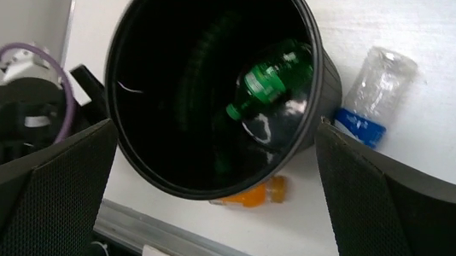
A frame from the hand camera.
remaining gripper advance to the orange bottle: 0.122 m.
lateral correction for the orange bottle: Right.
